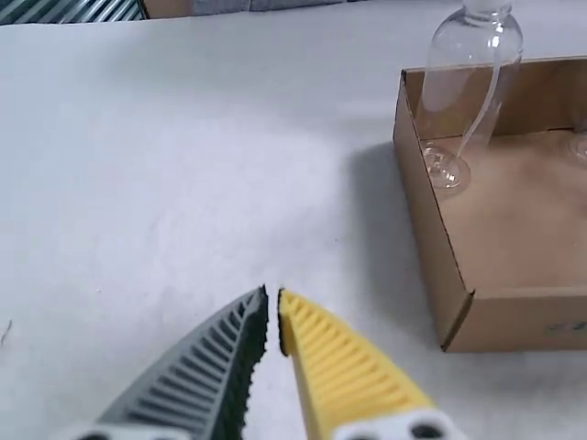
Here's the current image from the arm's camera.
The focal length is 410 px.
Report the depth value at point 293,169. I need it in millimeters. About 284 mm
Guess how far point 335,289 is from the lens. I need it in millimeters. About 222 mm
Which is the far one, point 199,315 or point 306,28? Point 306,28
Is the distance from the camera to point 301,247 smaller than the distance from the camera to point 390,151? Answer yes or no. Yes
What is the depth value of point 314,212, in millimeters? About 258 mm
